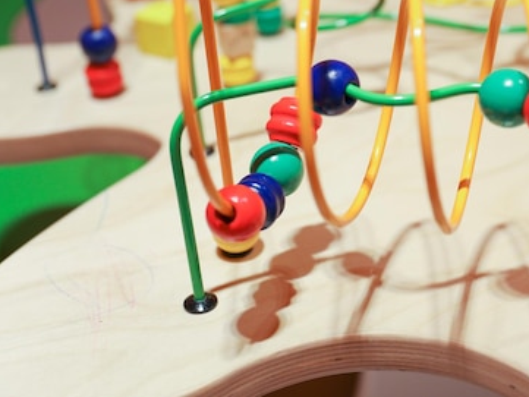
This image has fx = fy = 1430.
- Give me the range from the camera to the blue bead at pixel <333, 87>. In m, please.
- Depth: 0.721 m.
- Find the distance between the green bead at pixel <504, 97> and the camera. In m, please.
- It's roughly 0.674 m from the lens.
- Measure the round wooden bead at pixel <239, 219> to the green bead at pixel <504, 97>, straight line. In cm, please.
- Straight line: 14.5 cm.
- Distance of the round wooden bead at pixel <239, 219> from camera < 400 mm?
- no
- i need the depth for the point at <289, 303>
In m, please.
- Approximately 0.764 m.
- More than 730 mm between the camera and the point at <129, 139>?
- yes
